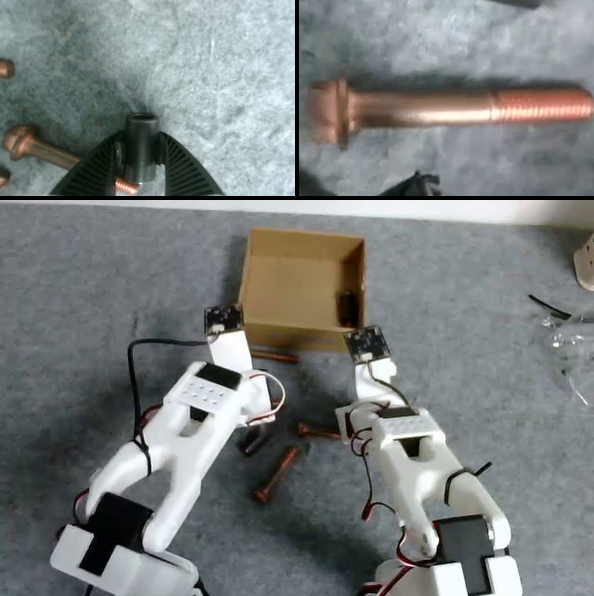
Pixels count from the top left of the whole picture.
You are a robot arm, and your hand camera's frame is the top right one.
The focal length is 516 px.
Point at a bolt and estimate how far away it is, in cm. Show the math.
Position in the image: (449, 108)
Endpoints: (310, 116), (582, 87)
Apparent size = √((582 - 310)² + (116 - 87)²) = 274 px
Actual size ≈ 7.0 cm
Distance = focal length · actual size / apparent size = 516 · 7.0 / 274 = 13.2 cm
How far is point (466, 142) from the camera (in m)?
0.138
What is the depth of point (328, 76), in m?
0.131
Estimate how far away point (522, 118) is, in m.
0.133
